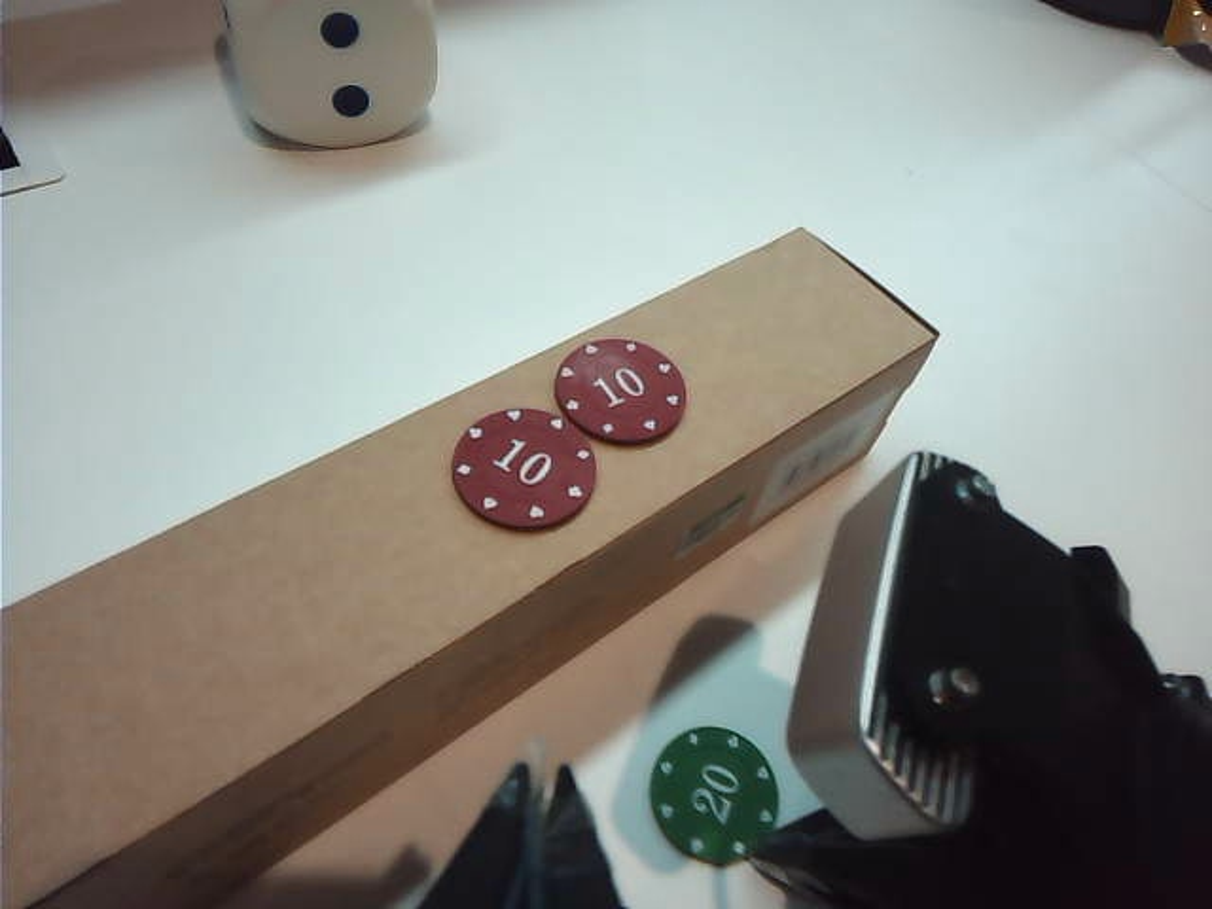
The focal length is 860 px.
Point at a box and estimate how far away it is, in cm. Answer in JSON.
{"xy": [216, 690], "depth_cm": 18.7}
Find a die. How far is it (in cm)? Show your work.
Location: (338, 74)
Opposite edges: (235, 73), (436, 73)
Size in the image = 436 - 235 = 201 px
Physical size ≈ 8.3 cm
Depth = focal length × physical size / size in the image = 860 × 8.3 / 201 = 35.5 cm
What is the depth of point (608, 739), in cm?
26.0
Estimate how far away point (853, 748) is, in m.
0.146
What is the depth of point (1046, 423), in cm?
36.4
